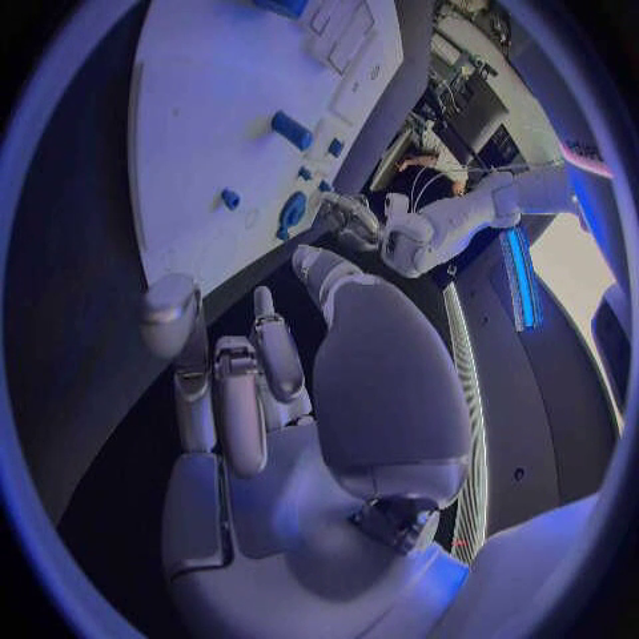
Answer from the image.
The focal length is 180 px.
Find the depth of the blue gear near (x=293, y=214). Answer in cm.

28.6cm.

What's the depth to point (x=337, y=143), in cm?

22.3cm.

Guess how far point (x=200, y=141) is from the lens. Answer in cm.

8.2cm.

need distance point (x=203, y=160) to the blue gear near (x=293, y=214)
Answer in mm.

203mm.

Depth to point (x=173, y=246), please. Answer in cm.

12.2cm.

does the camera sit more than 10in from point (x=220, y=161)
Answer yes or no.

No.

